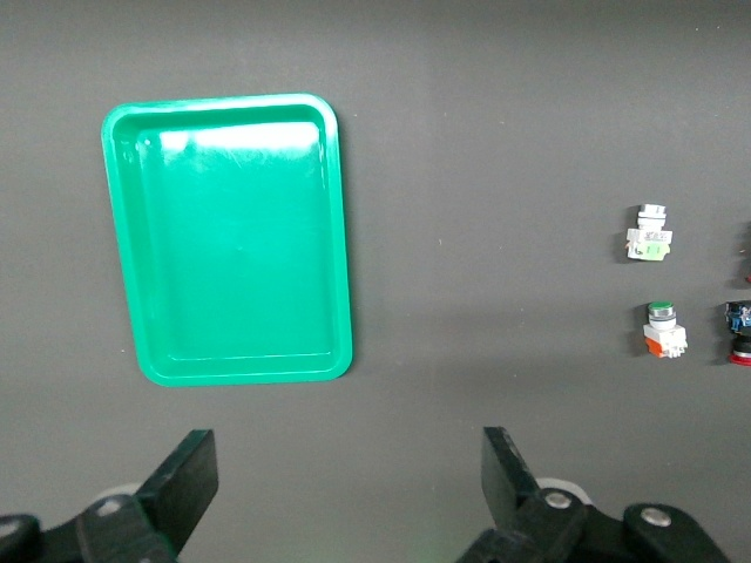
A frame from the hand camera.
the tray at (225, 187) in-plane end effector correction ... 17.2cm left / 14.7cm up
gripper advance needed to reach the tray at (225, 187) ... 38.7cm
